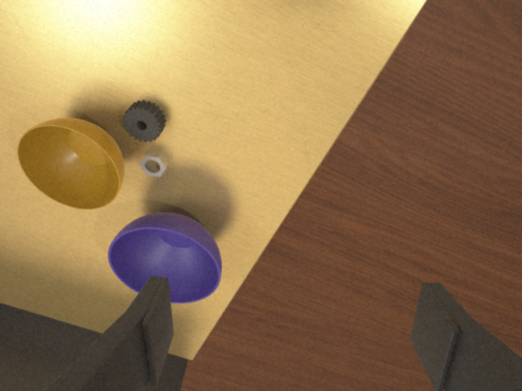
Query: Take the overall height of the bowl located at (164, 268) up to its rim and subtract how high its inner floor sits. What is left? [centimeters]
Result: 6
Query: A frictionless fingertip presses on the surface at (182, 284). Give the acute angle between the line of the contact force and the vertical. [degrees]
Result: 68
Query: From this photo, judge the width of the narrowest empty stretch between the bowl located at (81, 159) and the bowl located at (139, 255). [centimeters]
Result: 3
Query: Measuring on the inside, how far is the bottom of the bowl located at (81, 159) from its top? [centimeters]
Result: 5
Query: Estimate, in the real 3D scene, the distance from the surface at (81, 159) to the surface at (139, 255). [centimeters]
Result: 14
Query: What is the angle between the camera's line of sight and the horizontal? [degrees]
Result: 52
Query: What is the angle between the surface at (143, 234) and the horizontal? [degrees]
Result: 44
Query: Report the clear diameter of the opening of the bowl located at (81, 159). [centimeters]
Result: 10
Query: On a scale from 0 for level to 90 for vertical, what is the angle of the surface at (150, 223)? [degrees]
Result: 86
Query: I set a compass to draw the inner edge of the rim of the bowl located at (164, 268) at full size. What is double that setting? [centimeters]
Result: 13
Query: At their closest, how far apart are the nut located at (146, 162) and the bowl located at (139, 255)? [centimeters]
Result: 4
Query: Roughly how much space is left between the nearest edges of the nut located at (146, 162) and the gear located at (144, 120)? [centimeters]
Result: 2
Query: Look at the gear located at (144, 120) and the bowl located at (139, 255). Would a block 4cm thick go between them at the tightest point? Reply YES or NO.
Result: YES
